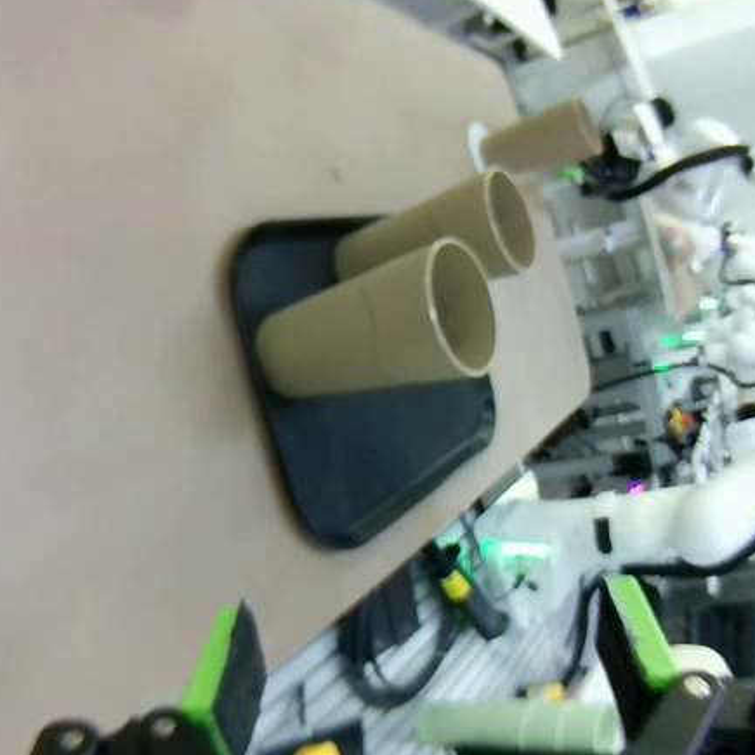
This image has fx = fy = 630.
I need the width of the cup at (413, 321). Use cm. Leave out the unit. 7
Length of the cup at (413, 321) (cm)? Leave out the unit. 17
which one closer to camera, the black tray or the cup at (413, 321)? cup
